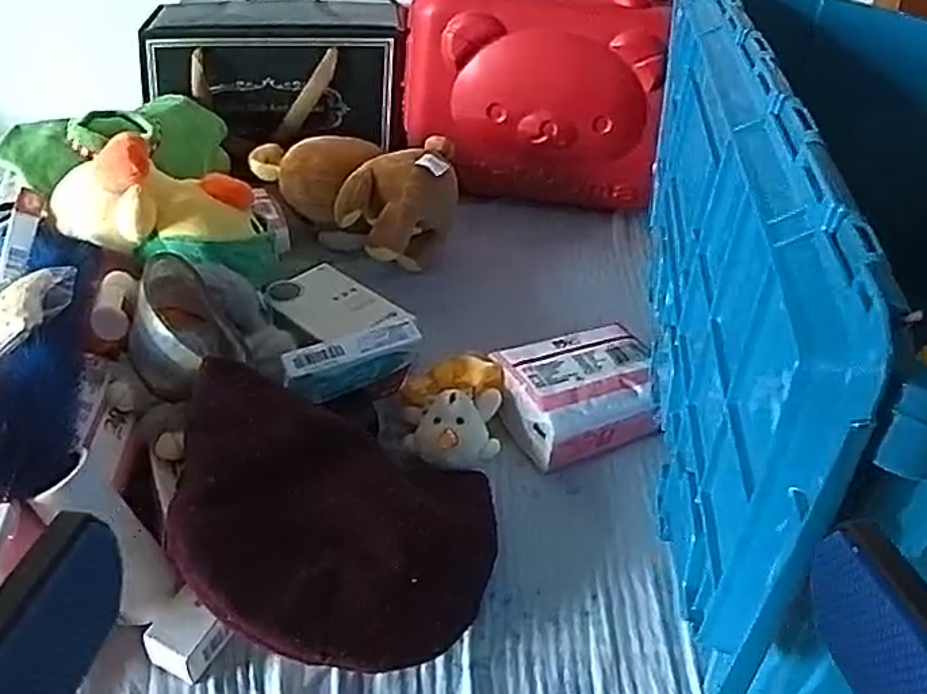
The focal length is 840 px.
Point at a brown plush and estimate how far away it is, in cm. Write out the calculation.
Position in the image: (374, 184)
Edge pixels: (365, 244), (445, 157)
Span in the image = √((445 - 365)² + (244 - 157)²) = 118 px
True span ≈ 10.2 cm
Depth = focal length · true span / span in the image = 840 · 10.2 / 118 = 72.6 cm
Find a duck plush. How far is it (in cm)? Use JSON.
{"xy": [150, 198], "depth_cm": 56.8}
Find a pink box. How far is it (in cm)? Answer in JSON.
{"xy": [583, 403], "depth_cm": 56.2}
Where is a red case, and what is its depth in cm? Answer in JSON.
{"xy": [529, 110], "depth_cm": 80.5}
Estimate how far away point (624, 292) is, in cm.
77.4
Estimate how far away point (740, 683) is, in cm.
28.8
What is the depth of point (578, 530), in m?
0.532
